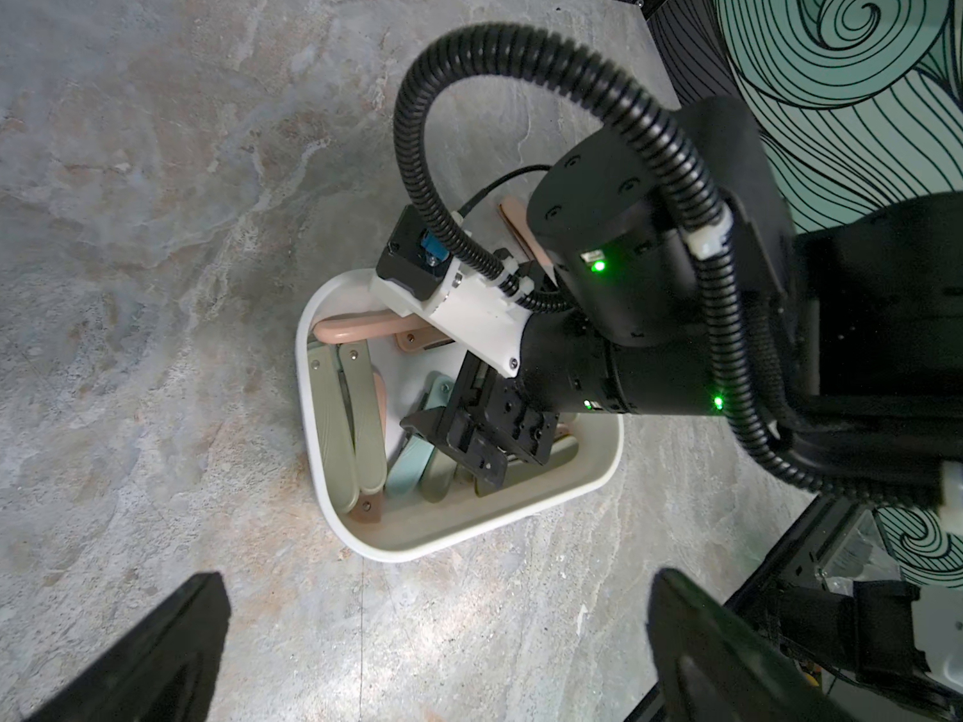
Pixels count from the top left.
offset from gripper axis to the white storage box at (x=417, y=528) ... left by 0.4 inches, down by 5.5 inches
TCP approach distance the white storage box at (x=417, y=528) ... 5.5 inches
